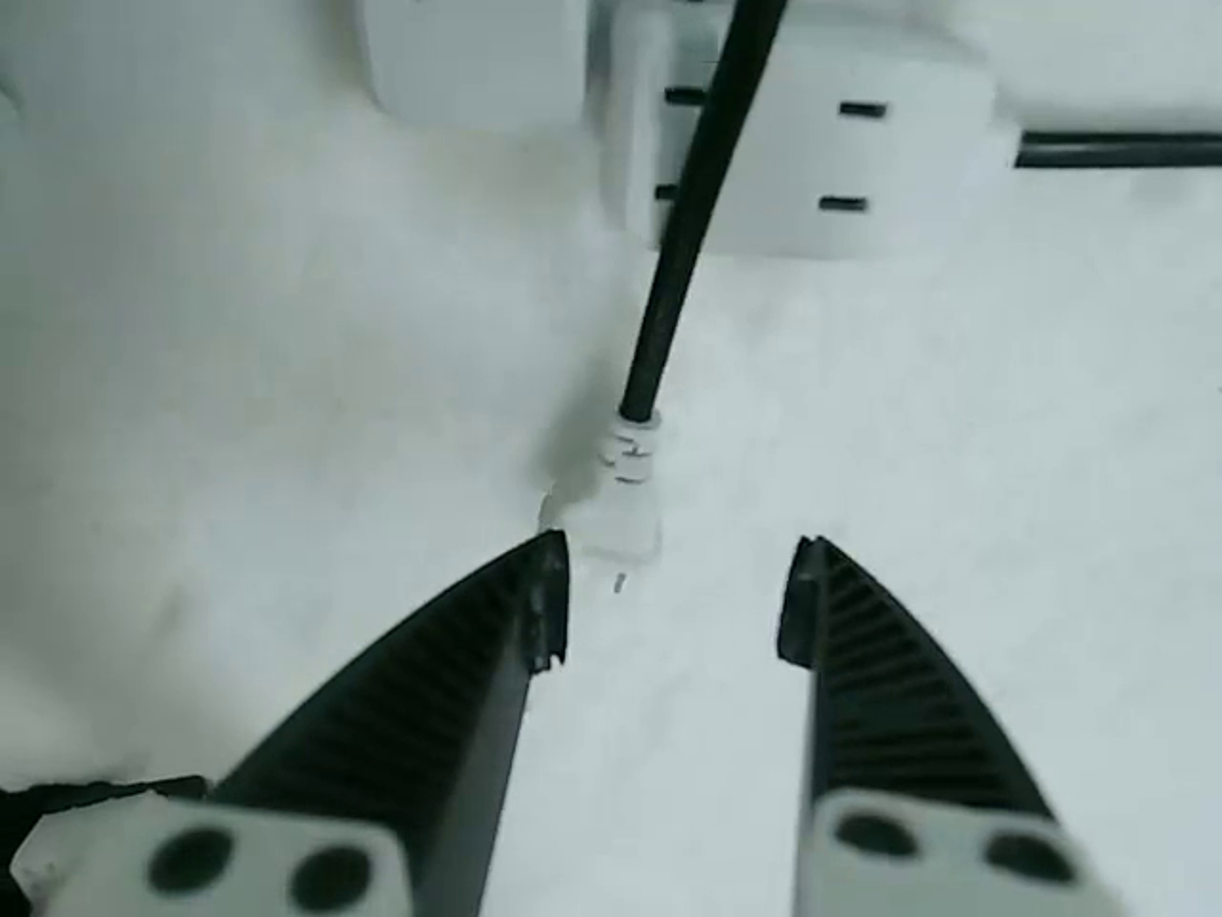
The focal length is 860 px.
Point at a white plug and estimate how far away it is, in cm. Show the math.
Pixel: (489, 65)
Endpoints: (367, 65), (585, 65)
Span in the image = 585 - 367 = 218 px
Real span ≈ 3.1 cm
Depth = focal length × real span / span in the image = 860 × 3.1 / 218 = 12.2 cm
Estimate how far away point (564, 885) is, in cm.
25.2
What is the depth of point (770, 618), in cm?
18.8
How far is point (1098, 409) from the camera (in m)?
0.153
